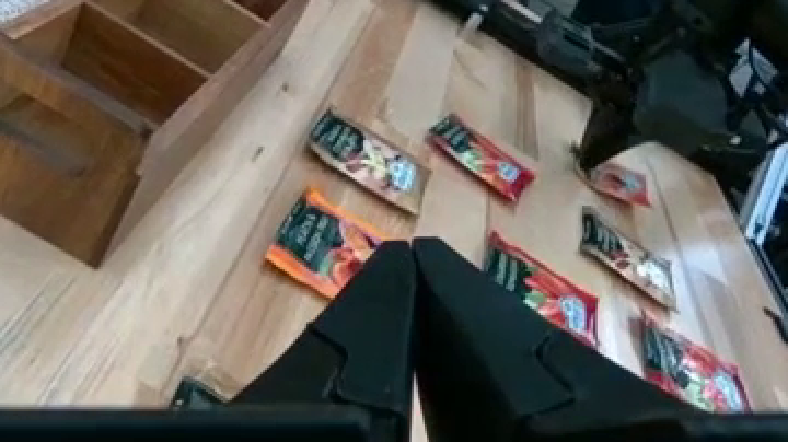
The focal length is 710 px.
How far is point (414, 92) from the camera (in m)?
0.533
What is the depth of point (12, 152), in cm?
25.1
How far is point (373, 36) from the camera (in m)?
0.580
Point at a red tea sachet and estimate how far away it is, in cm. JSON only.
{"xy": [484, 158], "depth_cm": 49.9}
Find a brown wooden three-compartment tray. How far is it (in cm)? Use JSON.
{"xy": [86, 97], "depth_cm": 23.5}
